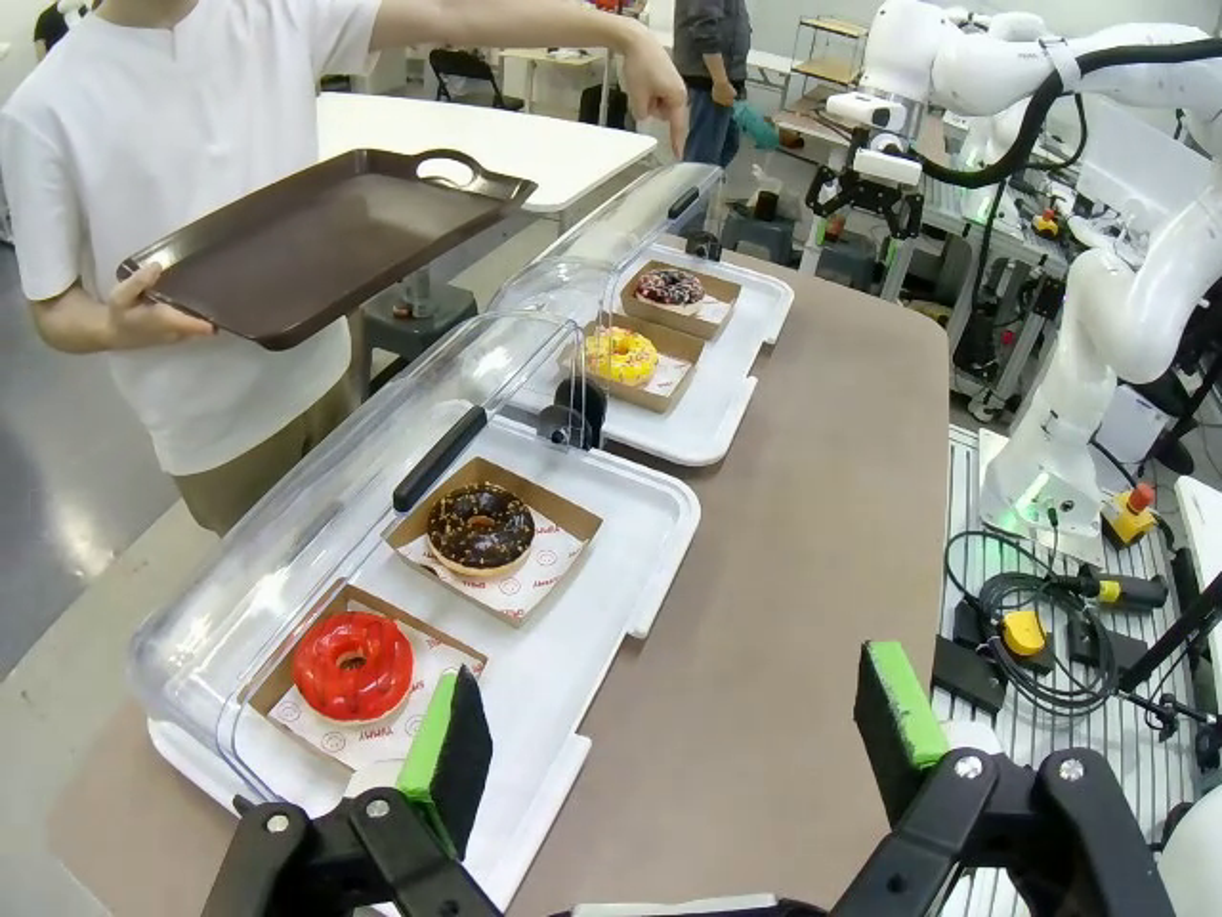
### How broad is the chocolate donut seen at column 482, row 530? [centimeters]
About 9.1 cm.

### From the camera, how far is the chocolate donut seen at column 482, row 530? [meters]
About 0.579 m.

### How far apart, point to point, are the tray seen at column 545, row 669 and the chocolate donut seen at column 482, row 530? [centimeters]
About 13.3 cm.

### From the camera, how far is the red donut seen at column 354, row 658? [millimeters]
About 473 mm.

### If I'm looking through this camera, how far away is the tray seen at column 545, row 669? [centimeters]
About 51.8 cm.

